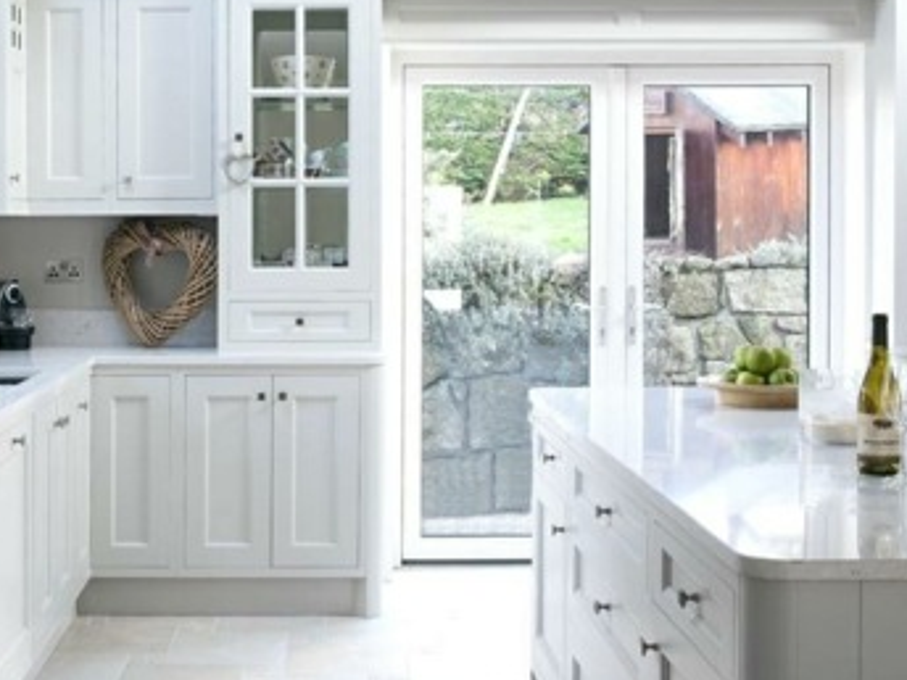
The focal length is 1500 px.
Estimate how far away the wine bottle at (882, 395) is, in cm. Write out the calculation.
Opposite edges: (880, 312), (879, 477)
True span ~ 31.0 cm
Span in pixels = sqrt((880 - 879)**2 + (477 - 312)**2) = 165 px
Depth = focal length * true span / span in pixels = 1500 * 31.0 / 165 = 281.8 cm
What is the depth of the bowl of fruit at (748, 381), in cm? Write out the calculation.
Opposite edges: (708, 380), (799, 380)
True span ~ 23.9 cm
Span in pixels = 799 - 708 = 91 px
Depth = focal length * true span / span in pixels = 1500 * 23.9 / 91 = 394.0 cm
